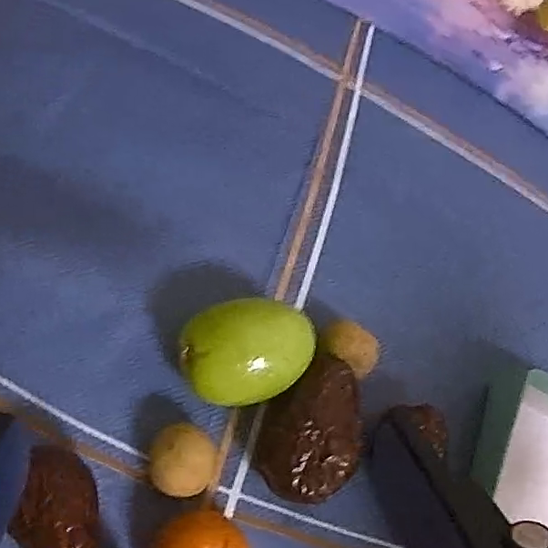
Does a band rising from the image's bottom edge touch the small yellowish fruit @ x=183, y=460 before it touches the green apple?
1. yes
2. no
1. yes
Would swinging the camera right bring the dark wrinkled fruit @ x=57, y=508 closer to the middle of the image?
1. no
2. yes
1. no
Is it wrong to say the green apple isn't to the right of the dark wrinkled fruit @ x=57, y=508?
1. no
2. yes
2. yes
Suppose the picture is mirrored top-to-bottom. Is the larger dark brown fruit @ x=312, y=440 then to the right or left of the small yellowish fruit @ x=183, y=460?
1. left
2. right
2. right
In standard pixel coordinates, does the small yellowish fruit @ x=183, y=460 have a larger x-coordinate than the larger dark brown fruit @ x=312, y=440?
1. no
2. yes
1. no
